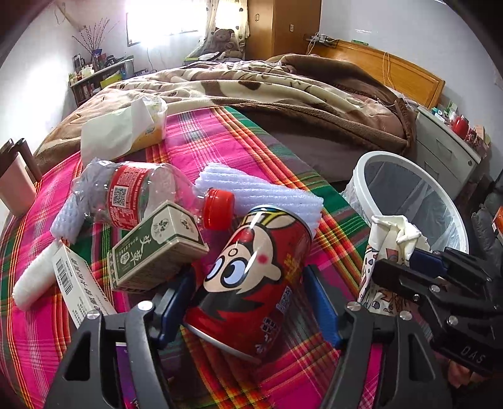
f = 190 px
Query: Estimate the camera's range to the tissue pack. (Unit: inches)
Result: 8.1 in.
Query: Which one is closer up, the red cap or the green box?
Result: The green box.
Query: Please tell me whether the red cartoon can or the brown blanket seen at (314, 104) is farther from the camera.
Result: The brown blanket.
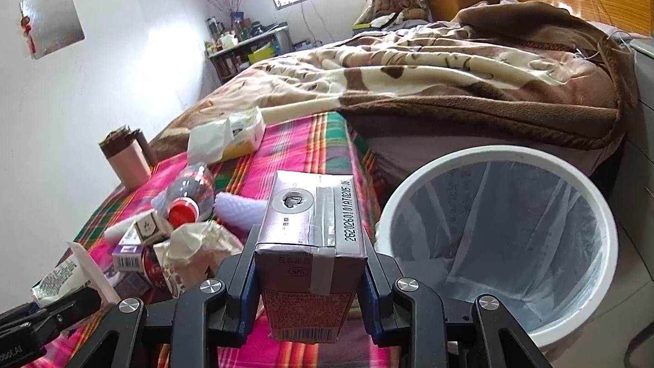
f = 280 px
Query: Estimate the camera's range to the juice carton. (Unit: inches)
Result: 3.3 in.
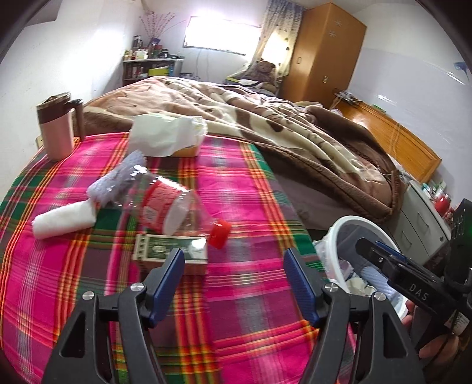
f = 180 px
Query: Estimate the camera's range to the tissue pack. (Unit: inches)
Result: 11.2 in.
